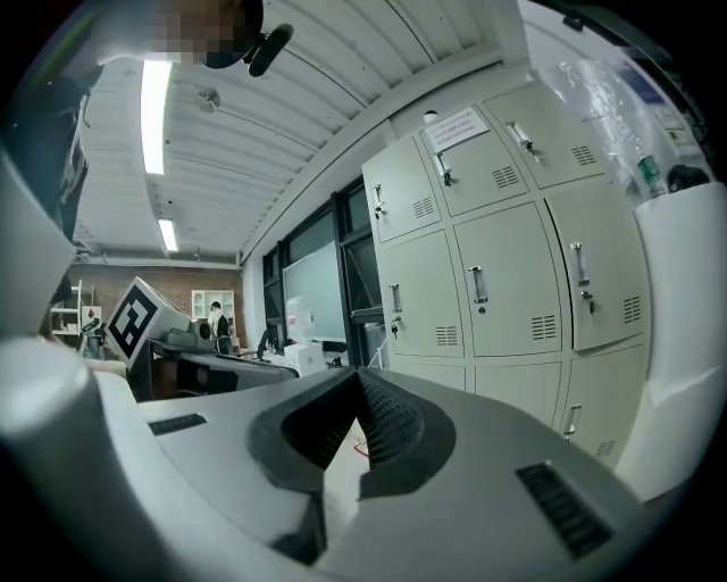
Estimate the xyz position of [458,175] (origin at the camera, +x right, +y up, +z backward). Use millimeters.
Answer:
(335, 374, -480)

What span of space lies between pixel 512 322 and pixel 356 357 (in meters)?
1.62

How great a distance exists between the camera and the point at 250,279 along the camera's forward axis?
3.62m

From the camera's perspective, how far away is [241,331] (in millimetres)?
3757

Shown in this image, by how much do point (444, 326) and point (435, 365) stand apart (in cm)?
14.3

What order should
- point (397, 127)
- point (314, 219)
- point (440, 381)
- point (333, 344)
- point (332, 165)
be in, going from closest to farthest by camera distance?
point (440, 381) < point (397, 127) < point (332, 165) < point (333, 344) < point (314, 219)

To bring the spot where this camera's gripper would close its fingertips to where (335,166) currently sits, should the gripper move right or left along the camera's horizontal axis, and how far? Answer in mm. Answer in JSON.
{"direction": "left", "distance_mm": 262}

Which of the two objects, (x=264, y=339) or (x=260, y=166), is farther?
(x=264, y=339)

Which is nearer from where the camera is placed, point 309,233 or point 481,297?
point 481,297

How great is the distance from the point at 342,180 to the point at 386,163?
1.40m

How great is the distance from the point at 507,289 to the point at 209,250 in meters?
5.13

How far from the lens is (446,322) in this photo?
1.694 ft

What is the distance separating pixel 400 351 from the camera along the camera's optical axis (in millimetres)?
626

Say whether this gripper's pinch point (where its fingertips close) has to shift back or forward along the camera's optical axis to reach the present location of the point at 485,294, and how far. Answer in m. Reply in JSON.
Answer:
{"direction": "forward", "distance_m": 0.333}

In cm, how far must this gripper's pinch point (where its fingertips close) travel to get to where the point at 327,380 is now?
2.2

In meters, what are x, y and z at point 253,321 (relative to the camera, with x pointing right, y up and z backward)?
(-2.375, -0.810, -3.425)

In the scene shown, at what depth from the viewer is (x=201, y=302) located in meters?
3.25

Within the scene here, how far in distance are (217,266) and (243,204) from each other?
7.747 ft

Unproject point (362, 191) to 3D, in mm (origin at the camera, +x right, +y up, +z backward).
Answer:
(32, 1117, -1898)

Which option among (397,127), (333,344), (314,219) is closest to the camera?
(397,127)

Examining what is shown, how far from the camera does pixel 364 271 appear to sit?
183.4 cm

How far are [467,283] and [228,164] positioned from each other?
2.52 metres

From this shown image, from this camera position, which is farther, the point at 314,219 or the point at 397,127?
the point at 314,219

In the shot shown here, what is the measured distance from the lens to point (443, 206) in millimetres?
522

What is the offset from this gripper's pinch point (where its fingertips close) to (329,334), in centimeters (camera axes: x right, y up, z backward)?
(-38.2, -58.7, -202.0)

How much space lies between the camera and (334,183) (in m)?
1.90

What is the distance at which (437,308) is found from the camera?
0.54 meters
